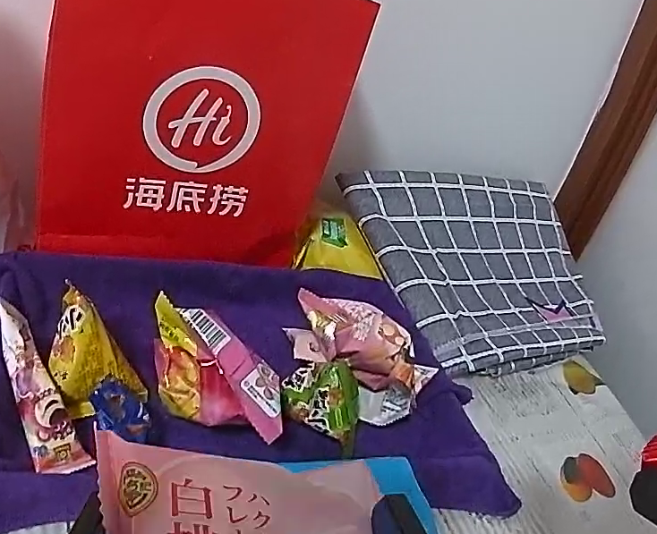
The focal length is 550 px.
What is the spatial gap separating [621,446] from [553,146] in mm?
411

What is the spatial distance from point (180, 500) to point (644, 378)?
29.83 inches

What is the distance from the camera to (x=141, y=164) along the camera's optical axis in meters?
0.38

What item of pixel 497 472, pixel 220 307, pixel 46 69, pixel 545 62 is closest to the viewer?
pixel 46 69

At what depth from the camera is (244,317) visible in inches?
17.70

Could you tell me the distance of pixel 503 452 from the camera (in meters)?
0.43

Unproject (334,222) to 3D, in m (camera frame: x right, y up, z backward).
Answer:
(0.006, 0.044, -0.542)

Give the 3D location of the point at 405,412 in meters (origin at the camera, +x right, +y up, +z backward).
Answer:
(0.058, -0.104, -0.388)

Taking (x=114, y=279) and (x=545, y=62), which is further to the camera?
(x=545, y=62)

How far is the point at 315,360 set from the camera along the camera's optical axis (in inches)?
14.95

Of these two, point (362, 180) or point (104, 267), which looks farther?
point (362, 180)

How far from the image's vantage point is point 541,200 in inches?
27.70

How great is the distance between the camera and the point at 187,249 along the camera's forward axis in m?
0.44

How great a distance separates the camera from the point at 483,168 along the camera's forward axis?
27.05 inches

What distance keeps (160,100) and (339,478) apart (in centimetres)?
30.9

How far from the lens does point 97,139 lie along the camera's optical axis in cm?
35.6

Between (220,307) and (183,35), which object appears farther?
(220,307)

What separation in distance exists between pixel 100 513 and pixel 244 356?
0.23 meters

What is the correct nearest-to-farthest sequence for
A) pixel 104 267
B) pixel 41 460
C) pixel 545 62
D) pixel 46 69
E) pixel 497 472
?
1. pixel 41 460
2. pixel 46 69
3. pixel 497 472
4. pixel 104 267
5. pixel 545 62

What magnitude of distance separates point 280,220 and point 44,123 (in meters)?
0.21

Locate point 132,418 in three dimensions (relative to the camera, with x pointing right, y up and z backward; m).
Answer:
(-0.109, -0.083, -0.285)

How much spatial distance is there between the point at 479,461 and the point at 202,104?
31.4 cm

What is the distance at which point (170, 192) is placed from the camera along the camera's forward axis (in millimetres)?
406
